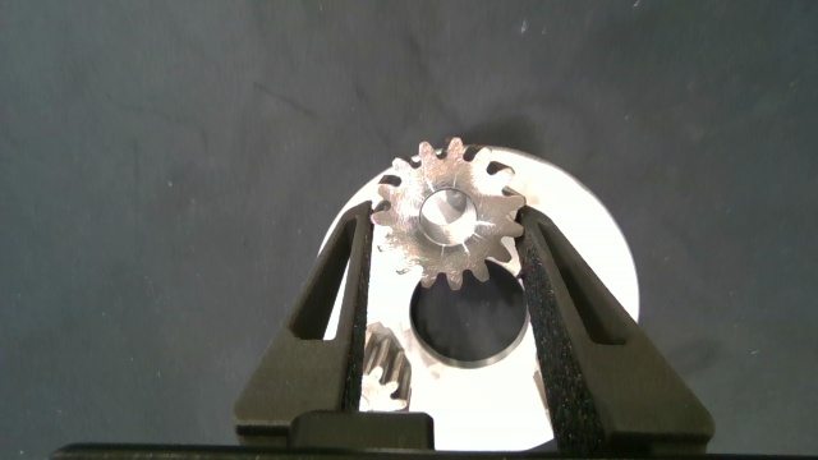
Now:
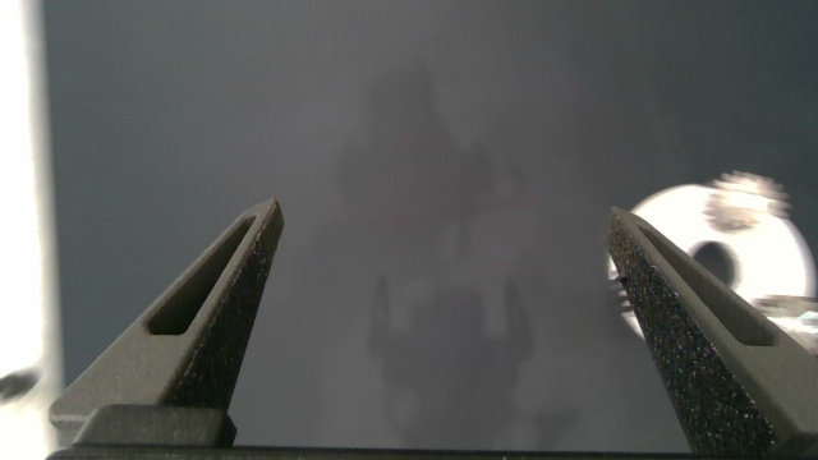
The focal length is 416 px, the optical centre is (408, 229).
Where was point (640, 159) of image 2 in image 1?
[293, 146]
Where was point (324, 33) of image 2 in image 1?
out of view
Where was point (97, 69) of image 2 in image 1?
out of view
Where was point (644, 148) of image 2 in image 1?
[293, 123]
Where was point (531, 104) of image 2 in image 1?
[67, 105]
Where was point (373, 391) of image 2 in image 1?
out of view
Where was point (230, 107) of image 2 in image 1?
out of view
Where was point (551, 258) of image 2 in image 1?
[211, 373]
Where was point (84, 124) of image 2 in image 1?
out of view
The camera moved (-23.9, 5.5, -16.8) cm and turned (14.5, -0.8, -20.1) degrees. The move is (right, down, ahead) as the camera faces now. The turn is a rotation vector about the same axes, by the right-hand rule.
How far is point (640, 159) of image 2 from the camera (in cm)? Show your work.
In image 1: (293, 146)
Lens distortion: small
Corrected for the turn = (293, 146) rotated by (-14.5, 0.8, 20.1) degrees = (319, 218)
Disparity in x = 319 − 640 = -321 px
Pixels from centre = 319 − 408 = -89 px
Depth = (focal length × move right − pixels from centre × move ahead) ÷ disparity = (416 × (-23.9) − (-89) × (-16.8)) ÷ (-321) = (-9942.4 − 1495.2) ÷ (-321) = -11437.6 ÷ (-321) = 35.6 cm
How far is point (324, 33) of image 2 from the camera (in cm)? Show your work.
In image 1: out of view, so can't triangulate
Estimated depth ≈ 39.8 cm
